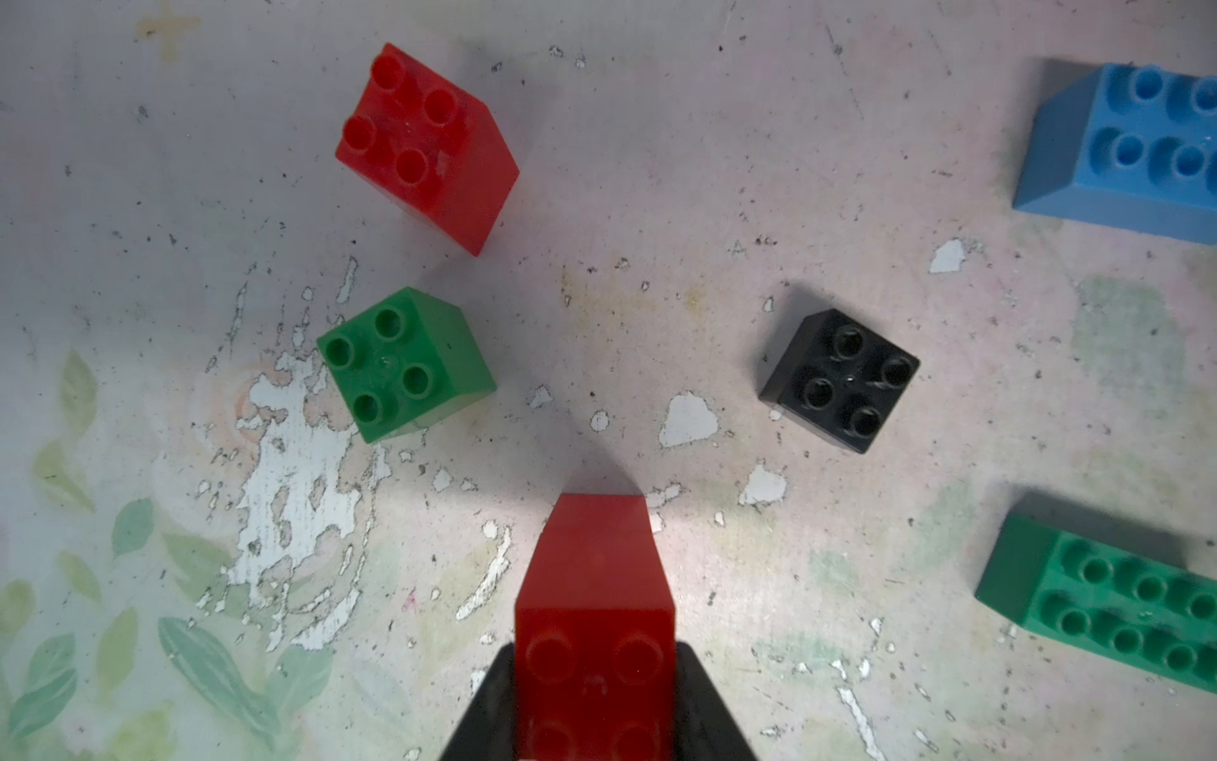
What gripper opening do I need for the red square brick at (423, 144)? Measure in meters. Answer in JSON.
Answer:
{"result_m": 0.032}
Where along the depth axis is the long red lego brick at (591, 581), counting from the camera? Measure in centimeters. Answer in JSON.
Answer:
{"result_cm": 9.4}
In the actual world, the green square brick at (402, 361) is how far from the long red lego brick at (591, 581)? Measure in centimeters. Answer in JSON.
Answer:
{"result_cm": 7.5}
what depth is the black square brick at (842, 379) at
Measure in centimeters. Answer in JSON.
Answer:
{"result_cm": 12.9}
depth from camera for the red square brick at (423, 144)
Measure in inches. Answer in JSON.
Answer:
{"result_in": 4.5}
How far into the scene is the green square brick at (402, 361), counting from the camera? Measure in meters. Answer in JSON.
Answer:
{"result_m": 0.118}
